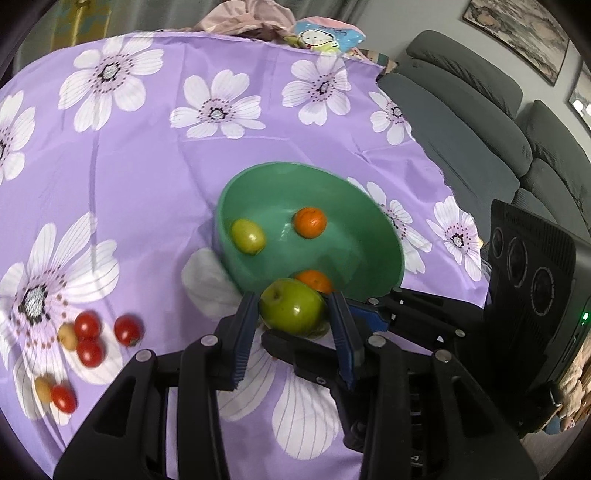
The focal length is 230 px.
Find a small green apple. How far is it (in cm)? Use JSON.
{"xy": [292, 307], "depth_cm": 11.1}
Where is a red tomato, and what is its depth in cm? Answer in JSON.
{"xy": [128, 329], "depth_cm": 14.7}
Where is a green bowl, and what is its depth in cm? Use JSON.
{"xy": [358, 250], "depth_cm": 31.0}
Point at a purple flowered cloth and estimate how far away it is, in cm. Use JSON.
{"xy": [124, 137], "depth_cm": 31.1}
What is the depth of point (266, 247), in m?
0.276
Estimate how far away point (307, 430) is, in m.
0.144
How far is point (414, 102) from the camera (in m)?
0.624
